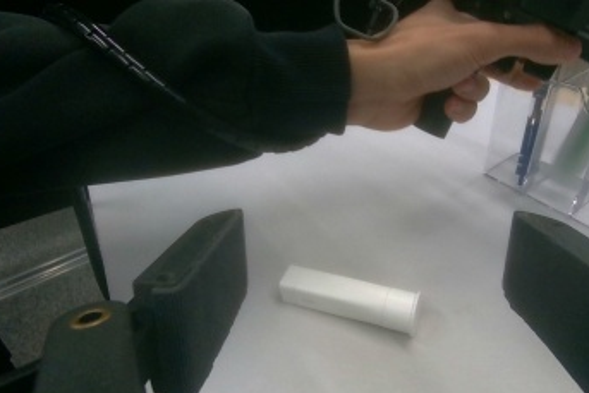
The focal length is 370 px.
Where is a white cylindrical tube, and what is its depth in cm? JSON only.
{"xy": [351, 297], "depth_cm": 22.5}
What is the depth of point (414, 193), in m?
0.333
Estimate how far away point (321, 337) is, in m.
0.229
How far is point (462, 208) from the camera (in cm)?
31.2
